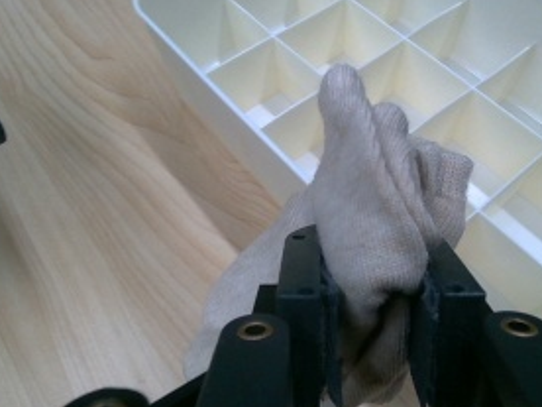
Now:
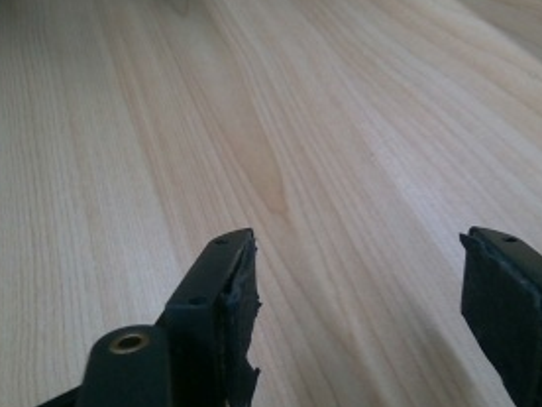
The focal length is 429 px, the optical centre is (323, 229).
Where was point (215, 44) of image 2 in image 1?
[16, 274]
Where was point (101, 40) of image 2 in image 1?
out of view
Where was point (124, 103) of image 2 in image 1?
out of view
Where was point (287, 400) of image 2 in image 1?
out of view
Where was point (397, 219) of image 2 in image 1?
out of view
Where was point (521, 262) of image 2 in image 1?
on the gripper
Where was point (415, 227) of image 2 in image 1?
out of view
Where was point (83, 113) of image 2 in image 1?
out of view
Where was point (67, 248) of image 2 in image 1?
out of view
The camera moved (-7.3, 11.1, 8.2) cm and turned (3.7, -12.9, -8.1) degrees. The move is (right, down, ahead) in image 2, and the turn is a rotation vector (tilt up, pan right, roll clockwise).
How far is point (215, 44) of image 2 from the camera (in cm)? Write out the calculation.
Same point in image 1: (16, 274)
Lens distortion: small
Without the rotation = (16, 274) rotated by (-3.7, 12.9, 8.1) degrees = (138, 263)
Parallax in y = 263 - 44 = 219 px
Pixels from centre = 263 - 229 = 34 px
Depth = (focal length * move down - pixels from centre * move ahead) / parallax = (429 * 11.1 - 34 * 8.2) / 219 = (4761.9 - 278.8) / 219 = 4483.1 / 219 = 20.5 cm
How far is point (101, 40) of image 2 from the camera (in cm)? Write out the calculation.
Same point in image 1: out of view, so can't triangulate
Depth by eye ~ 21.9 cm
